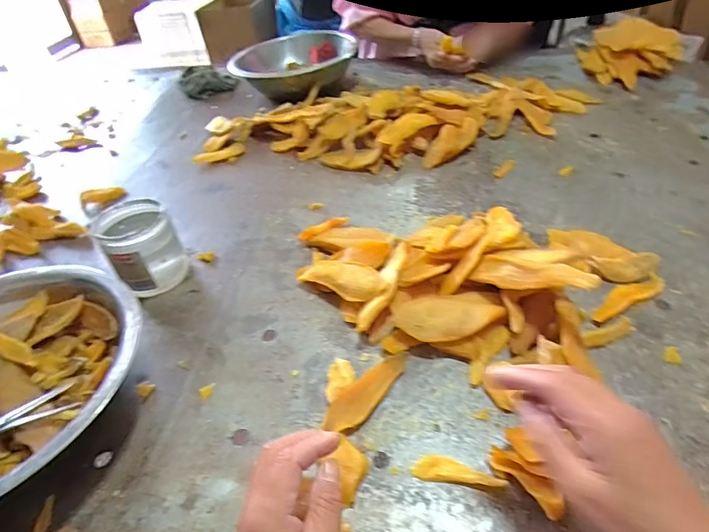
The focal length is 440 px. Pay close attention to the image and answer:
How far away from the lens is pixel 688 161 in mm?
706

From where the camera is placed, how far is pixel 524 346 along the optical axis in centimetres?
43.1

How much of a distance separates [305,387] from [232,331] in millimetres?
114

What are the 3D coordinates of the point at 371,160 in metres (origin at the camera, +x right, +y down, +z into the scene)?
(0.029, -0.175, 0.739)

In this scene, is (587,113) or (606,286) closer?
(606,286)

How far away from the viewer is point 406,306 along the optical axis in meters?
0.463

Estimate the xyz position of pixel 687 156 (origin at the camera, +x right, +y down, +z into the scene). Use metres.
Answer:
(0.535, -0.176, 0.715)

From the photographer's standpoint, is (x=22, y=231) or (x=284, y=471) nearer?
(x=284, y=471)

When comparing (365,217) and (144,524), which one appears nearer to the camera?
(144,524)

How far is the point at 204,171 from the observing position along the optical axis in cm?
78.8

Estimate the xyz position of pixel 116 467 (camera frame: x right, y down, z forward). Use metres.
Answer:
(-0.204, 0.173, 0.382)

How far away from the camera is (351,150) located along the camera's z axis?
769 millimetres

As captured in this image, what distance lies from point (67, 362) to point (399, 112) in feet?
2.120

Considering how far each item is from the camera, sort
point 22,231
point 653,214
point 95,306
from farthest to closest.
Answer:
point 22,231
point 653,214
point 95,306

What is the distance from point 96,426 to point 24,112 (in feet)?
3.403

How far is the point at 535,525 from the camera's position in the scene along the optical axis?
0.324 meters

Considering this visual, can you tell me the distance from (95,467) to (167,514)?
86mm

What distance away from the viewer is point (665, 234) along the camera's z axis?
1.834 ft

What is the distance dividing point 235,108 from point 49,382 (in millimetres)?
768

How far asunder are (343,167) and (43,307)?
0.475 meters

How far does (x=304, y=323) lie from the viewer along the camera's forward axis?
49.7 centimetres

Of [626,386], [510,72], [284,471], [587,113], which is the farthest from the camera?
[510,72]

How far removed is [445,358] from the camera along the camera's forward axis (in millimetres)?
445
